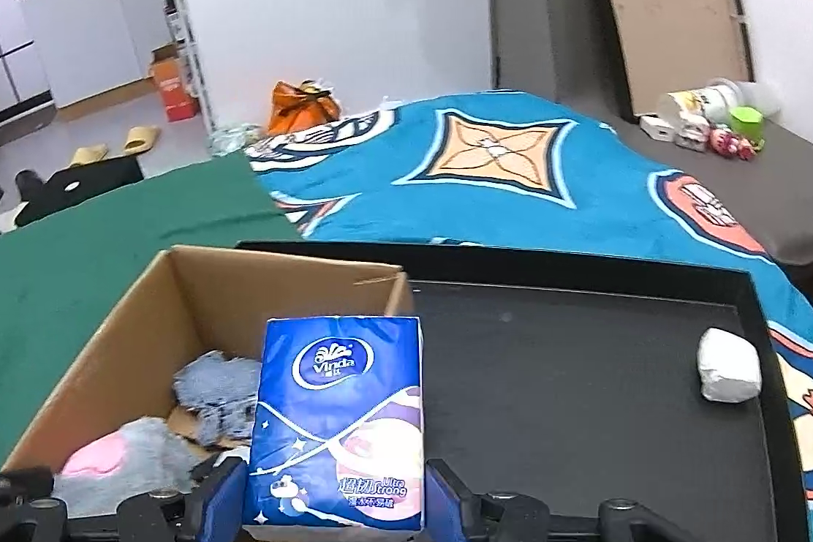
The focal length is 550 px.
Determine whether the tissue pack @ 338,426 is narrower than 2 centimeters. No.
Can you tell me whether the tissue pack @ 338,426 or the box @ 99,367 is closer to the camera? The tissue pack.
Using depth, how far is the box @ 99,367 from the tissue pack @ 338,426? 17.2 centimeters.
